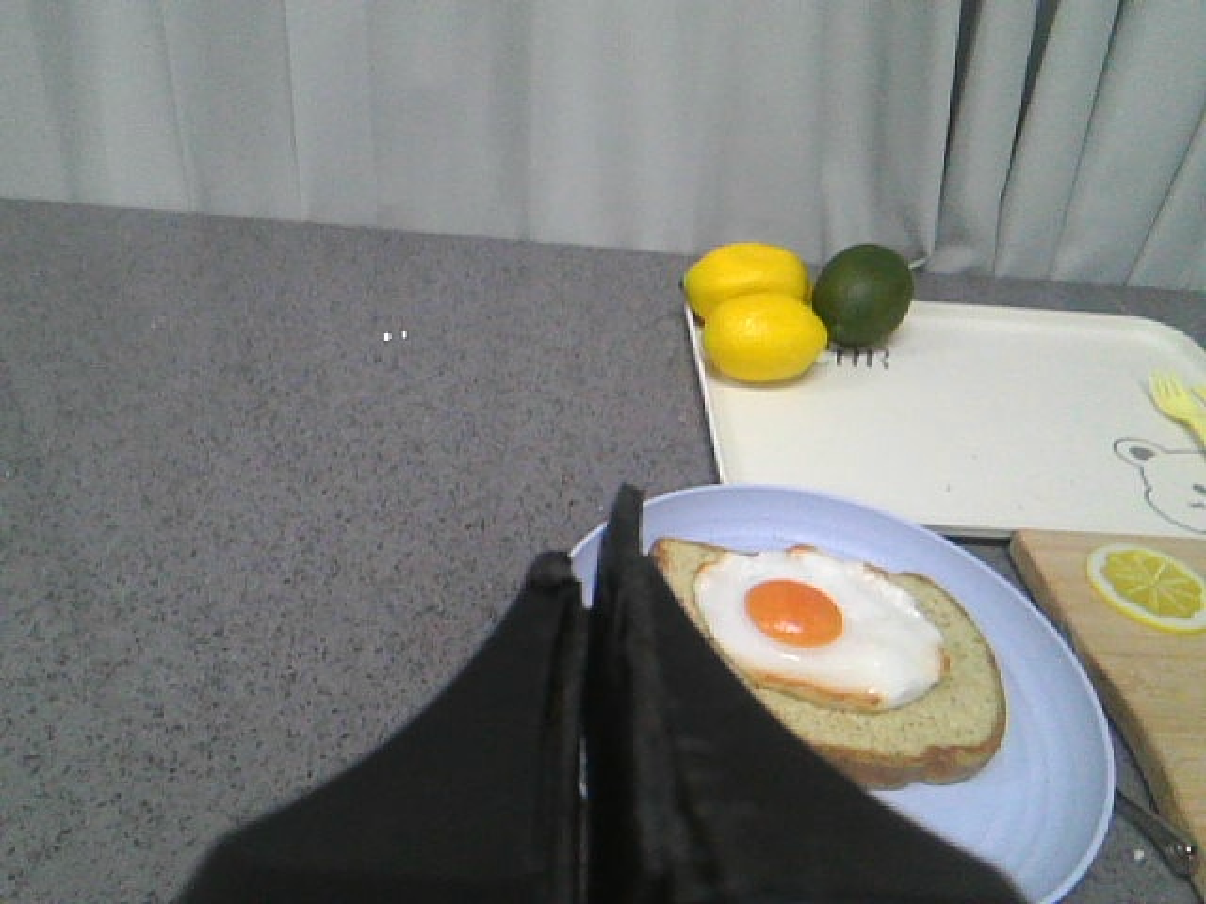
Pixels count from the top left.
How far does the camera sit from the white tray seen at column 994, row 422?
0.592m.
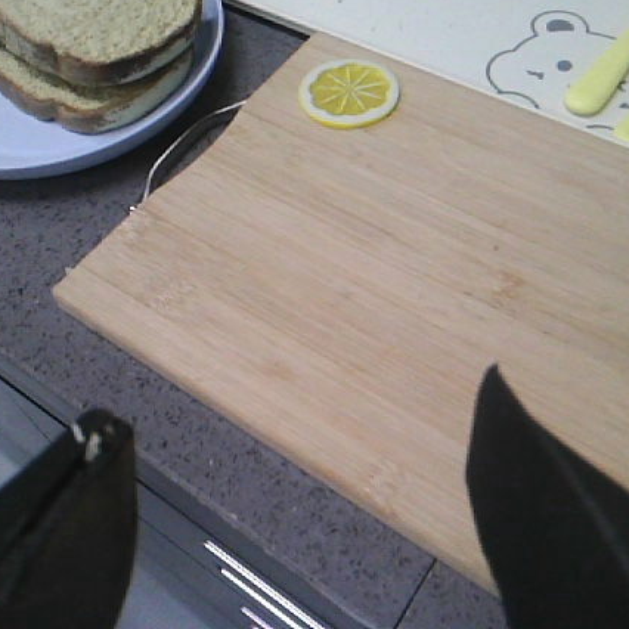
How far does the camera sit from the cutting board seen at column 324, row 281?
0.353m.
